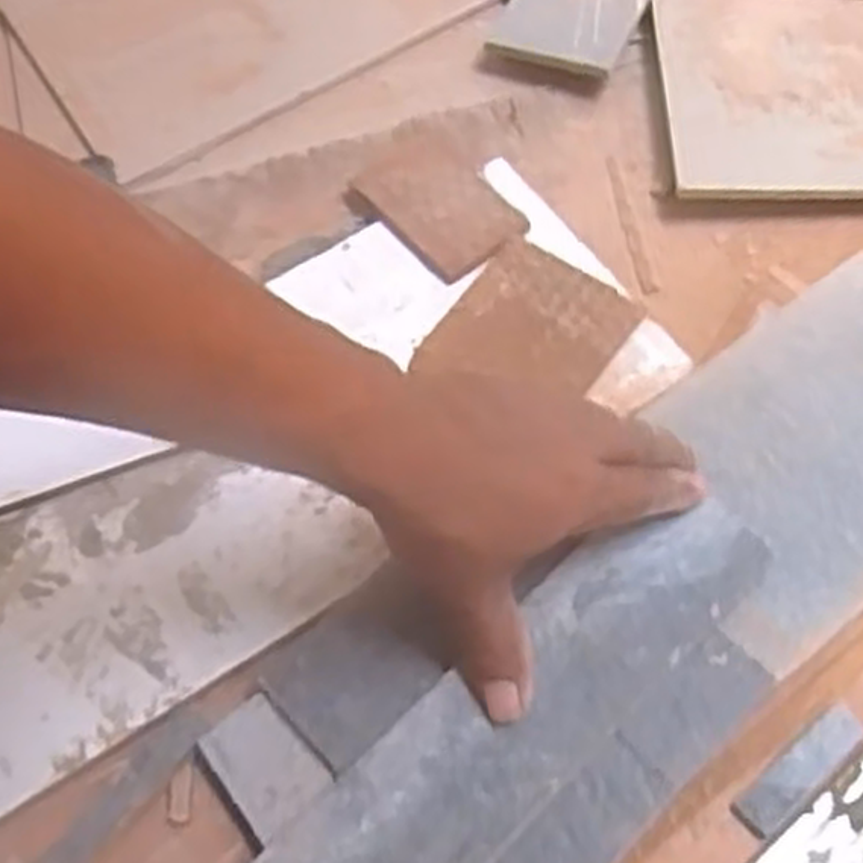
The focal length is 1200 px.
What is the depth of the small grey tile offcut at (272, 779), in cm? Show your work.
Endpoints: (221, 720), (299, 814)
Actual span ≈ 4.9 cm
Span in pixels = sqrt((299 - 221)^2 + (814 - 720)^2) = 122 px
Distance from the camera = focal length * actual span / span in pixels = 1200 * 4.9 / 122 = 48.2 cm
